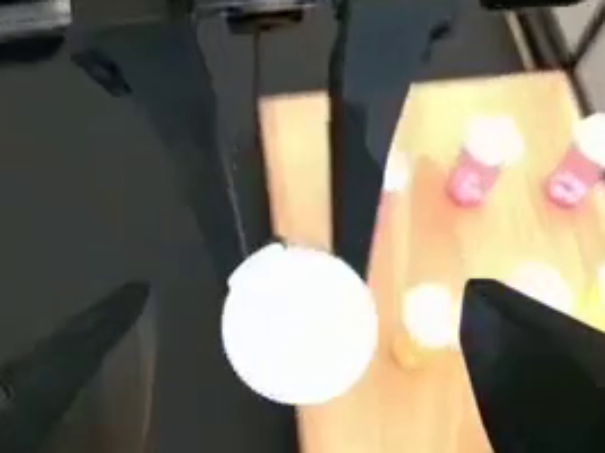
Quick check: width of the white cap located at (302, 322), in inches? Roughly 1.2 inches
